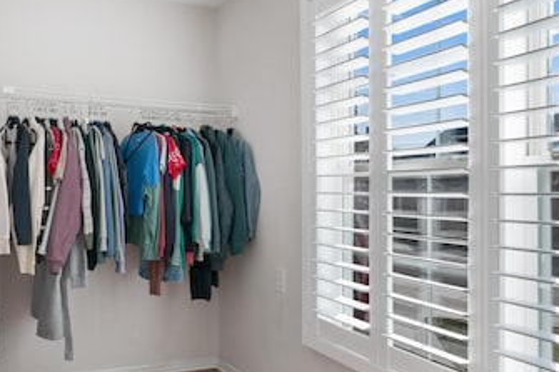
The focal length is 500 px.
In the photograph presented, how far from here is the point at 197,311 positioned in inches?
136

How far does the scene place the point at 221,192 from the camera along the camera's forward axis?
2.97 metres

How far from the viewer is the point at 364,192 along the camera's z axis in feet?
7.15

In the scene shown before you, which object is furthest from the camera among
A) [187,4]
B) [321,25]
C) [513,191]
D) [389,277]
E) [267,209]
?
[187,4]

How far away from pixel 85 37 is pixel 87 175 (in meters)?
1.05

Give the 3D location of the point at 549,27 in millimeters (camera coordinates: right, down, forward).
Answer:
(708, -422, 1468)

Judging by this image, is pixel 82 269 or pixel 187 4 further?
pixel 187 4

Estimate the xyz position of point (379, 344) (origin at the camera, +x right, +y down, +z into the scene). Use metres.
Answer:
(0.38, 0.63, 2.03)

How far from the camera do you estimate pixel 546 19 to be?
1479 mm

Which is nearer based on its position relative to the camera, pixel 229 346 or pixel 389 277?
pixel 389 277

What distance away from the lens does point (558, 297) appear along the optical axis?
1.55 m

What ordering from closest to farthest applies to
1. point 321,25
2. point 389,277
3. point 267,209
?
point 389,277 → point 321,25 → point 267,209

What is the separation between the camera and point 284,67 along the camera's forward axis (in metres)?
2.78

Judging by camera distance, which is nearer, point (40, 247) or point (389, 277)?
point (389, 277)

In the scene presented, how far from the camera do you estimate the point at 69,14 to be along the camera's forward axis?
10.0 ft

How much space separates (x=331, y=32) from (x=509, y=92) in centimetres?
92

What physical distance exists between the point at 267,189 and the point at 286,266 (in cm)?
47

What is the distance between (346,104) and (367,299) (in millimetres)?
840

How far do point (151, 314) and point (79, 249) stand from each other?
864mm

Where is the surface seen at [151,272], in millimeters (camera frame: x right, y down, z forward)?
(-778, 521, 2903)

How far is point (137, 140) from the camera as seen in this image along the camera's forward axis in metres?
2.86

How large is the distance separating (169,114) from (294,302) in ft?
4.95

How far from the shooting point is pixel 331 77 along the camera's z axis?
2.37m
